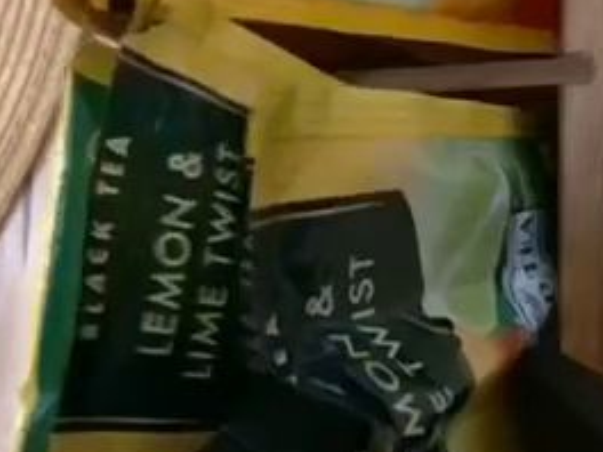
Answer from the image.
Measured from the camera, the farther of point x=499, y=12 and point x=30, y=434 is point x=499, y=12.
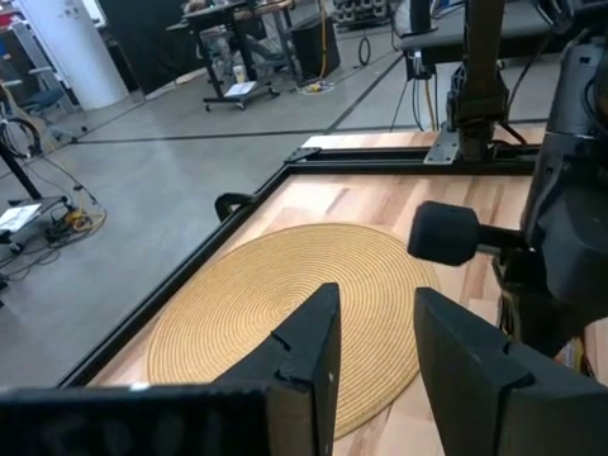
Measured from the camera, the farther of point x=6, y=107 and point x=107, y=147 is point x=107, y=147.
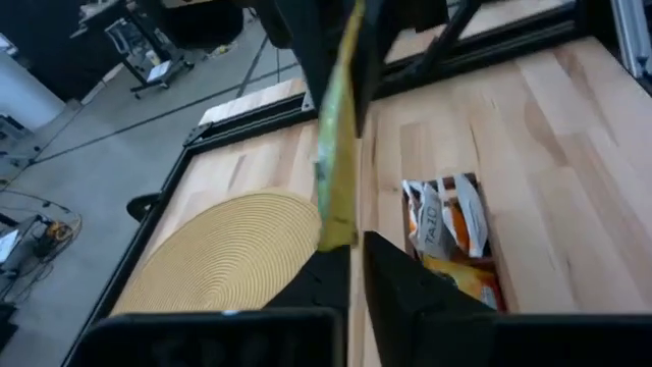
Measured from the camera, the farther of point x=479, y=223 and point x=125, y=83 is point x=125, y=83.
